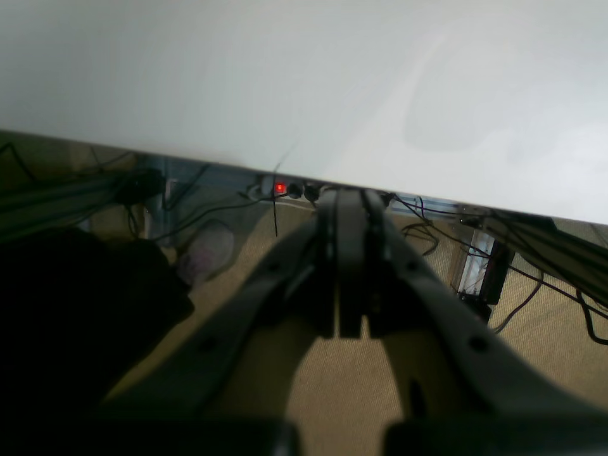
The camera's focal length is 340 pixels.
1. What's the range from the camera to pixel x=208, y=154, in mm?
153 mm
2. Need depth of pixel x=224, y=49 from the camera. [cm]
14.1 cm
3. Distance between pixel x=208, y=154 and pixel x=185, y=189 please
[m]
0.819 m
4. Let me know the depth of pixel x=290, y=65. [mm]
140 mm
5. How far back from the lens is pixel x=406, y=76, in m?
0.136 m
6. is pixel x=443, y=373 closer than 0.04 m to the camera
Nope
